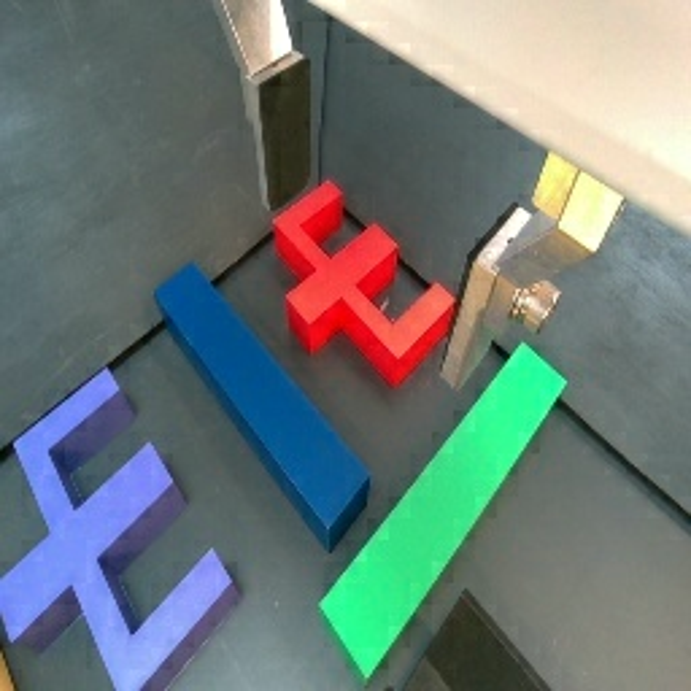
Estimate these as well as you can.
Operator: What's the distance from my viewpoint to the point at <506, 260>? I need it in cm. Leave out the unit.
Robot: 10.8
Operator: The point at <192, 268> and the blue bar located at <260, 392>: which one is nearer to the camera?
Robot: blue bar located at <260, 392>
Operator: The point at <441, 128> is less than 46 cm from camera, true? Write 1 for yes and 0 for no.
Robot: 1
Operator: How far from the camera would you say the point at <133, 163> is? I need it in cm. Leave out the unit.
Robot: 34.1
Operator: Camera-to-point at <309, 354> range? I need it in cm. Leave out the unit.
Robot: 35.0
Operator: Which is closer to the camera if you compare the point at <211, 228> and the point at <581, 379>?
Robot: point at <581, 379>
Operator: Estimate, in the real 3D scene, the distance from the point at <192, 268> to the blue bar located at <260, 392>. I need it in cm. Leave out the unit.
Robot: 11.2
